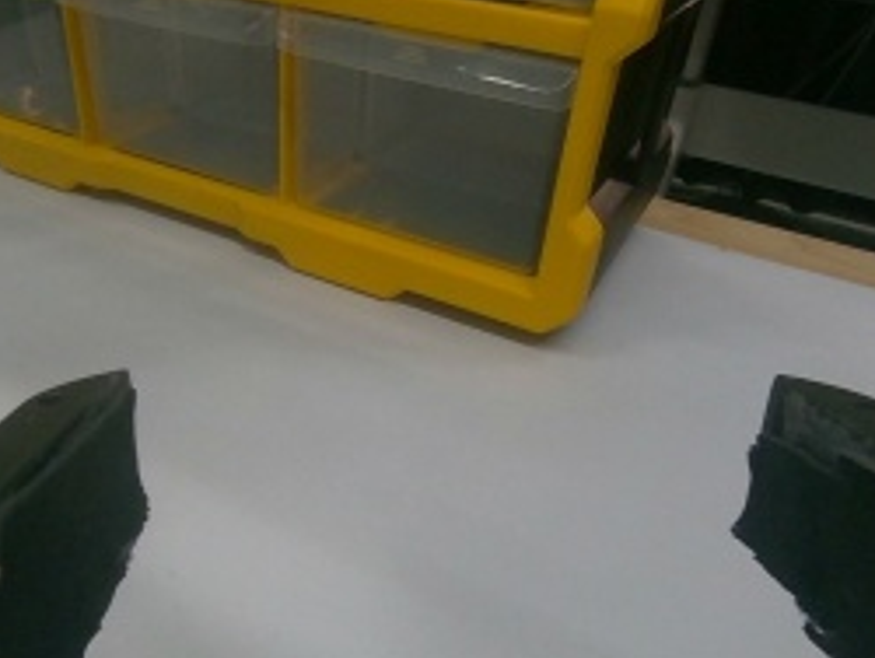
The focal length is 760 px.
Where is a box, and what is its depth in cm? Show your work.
Location: (432, 113)
Edge pixels: (397, 228), (434, 39)
Size in the image = sqrt((434 - 397)^2 + (228 - 39)^2) = 193 px
True size ≈ 7.6 cm
Distance from the camera = focal length * true size / size in the image = 760 * 7.6 / 193 = 29.9 cm
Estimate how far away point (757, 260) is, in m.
0.37
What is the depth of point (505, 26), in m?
0.25
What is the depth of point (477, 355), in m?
0.29
